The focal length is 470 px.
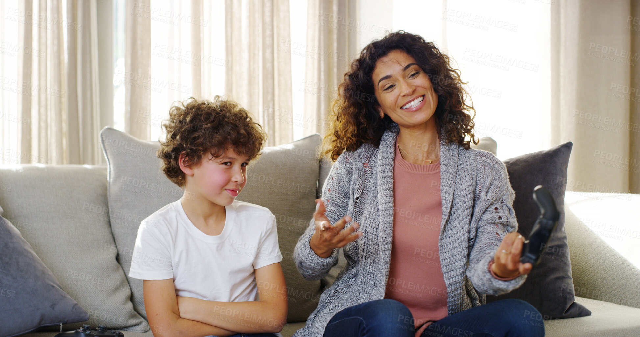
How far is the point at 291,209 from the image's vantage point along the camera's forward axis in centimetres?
158

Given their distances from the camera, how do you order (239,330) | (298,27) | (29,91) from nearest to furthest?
1. (239,330)
2. (29,91)
3. (298,27)

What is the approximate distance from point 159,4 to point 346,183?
5.87 feet

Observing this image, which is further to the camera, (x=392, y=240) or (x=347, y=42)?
(x=347, y=42)

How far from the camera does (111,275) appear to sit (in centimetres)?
140

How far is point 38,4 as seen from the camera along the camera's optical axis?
2227mm

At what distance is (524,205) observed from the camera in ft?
4.68

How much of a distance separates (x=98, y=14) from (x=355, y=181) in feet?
6.52

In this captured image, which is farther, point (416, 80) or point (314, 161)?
point (314, 161)

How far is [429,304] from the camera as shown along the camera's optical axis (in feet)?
3.88

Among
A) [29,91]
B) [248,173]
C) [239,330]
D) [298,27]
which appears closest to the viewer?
[239,330]

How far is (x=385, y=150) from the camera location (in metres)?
1.30

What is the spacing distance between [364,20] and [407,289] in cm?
223

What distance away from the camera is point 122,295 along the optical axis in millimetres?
1388

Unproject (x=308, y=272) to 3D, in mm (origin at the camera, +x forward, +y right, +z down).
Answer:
(1182, -28, 262)

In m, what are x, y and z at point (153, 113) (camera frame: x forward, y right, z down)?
(2.52, -0.90, -0.30)

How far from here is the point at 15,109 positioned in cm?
221

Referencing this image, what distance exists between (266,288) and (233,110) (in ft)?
1.55

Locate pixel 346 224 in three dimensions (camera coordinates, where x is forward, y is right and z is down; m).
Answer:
(1.17, 0.07, 0.14)

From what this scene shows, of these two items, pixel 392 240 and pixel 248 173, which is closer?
pixel 392 240

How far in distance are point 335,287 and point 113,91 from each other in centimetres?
188

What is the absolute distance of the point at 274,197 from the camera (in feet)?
5.12

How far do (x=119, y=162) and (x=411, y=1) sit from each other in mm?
2272
